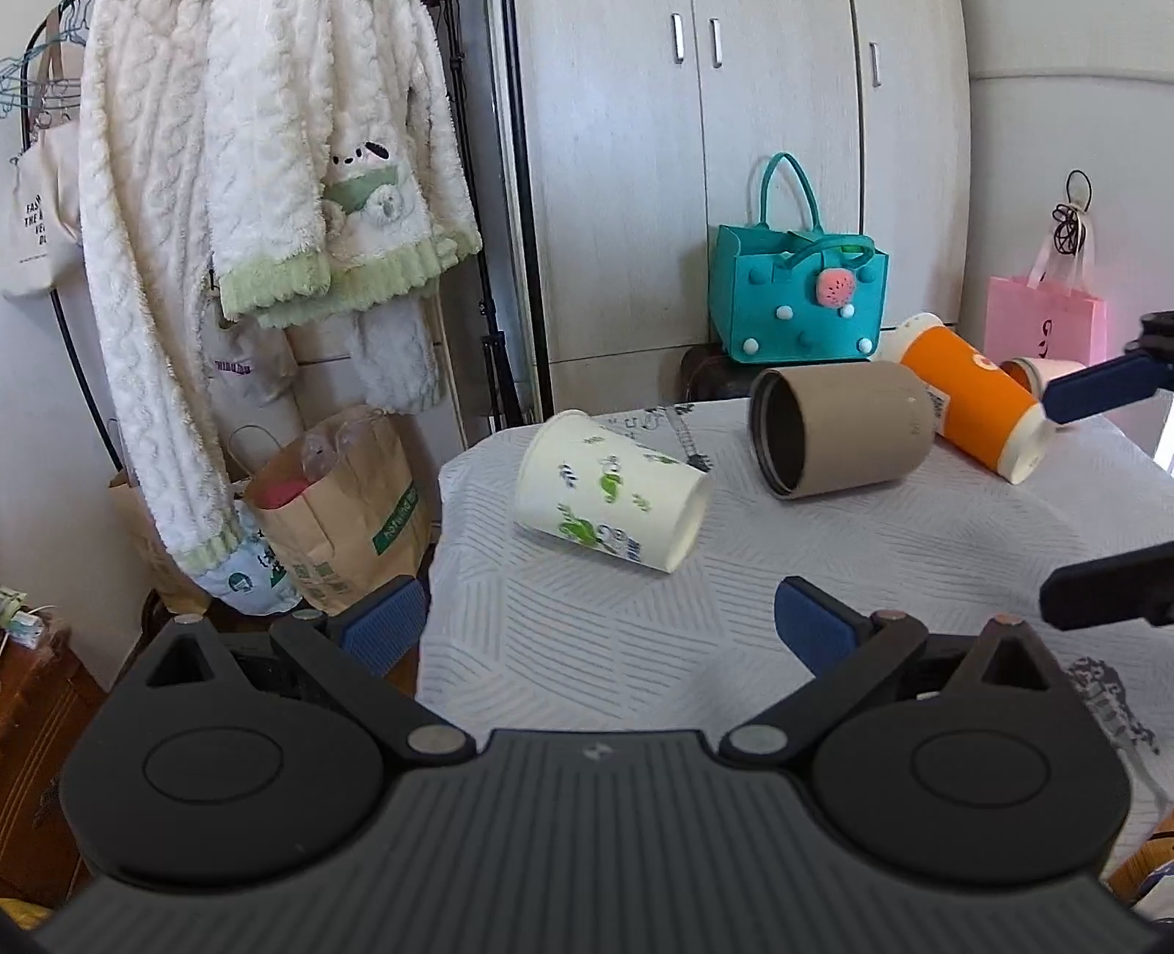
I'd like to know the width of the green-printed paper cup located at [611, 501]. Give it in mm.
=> 57 millimetres
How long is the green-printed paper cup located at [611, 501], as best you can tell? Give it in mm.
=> Somewhere around 98 millimetres.
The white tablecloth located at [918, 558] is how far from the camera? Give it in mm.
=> Estimated at 259 millimetres.
